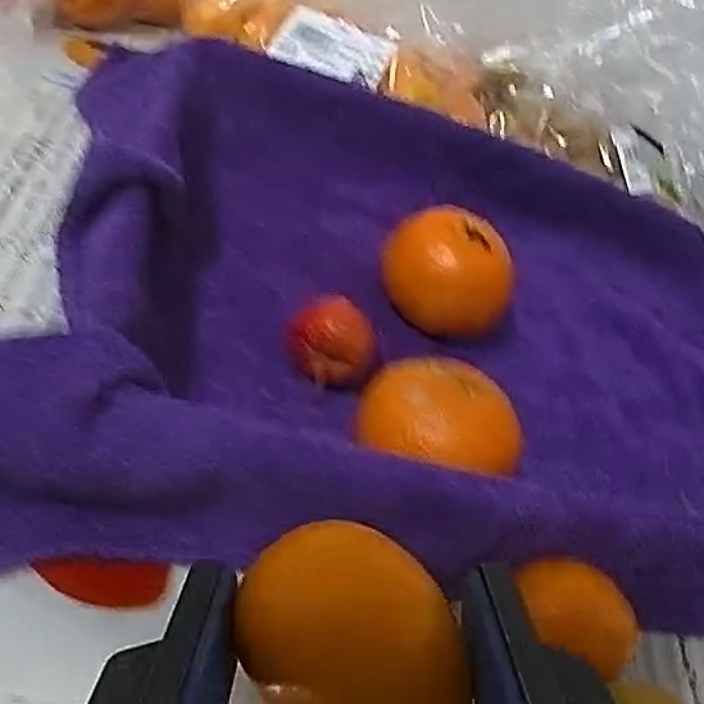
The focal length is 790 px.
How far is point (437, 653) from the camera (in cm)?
10.8
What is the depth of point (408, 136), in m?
0.32
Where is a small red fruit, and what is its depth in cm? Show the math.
Pixel: (330, 335)
Edge pixels: (301, 371), (364, 317)
Apparent span = √((364 − 301)² + (371 − 317)²) = 83 px
Real span ≈ 2.3 cm
Depth = focal length × real span / apparent span = 790 × 2.3 / 83 = 21.9 cm
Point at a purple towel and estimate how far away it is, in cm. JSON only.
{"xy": [236, 185], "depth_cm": 27.6}
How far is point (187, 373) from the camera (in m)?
0.20
